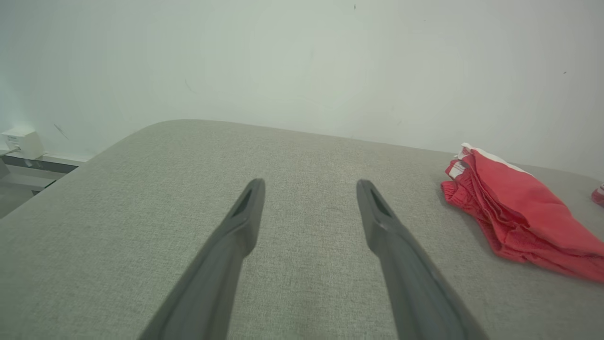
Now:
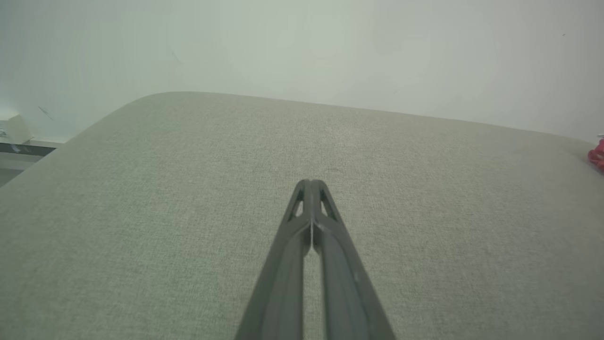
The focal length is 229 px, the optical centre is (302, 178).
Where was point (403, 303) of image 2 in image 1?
out of view
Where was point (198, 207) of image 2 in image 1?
[199, 245]
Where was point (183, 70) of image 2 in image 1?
[195, 97]
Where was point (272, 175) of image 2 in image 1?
[273, 213]
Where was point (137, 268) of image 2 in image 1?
[135, 308]
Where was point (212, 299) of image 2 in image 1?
out of view
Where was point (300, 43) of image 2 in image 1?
[307, 76]
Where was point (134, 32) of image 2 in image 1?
[151, 61]
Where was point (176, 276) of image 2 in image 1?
hidden
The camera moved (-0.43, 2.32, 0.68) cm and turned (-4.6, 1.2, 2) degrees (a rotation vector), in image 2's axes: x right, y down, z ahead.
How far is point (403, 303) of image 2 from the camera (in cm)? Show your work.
In image 1: out of view, so can't triangulate
Depth by eye ~ 16.7 cm
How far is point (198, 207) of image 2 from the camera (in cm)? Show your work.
In image 1: (199, 245)
Lens distortion: small
With the camera's turn undone = (199, 245) rotated by (4.6, -1.2, -2) degrees = (197, 230)
Parallax in y = 230 - 207 = 23 px
Pixels from centre = 230 - 178 = 52 px
Depth = (focal length * move down - pixels from centre * move ahead) / parallax = (229 * 2.32 - 52 * 0.68) / 23 = (531.28 - 35.36) / 23 = 495.92 / 23 = 21.6 cm
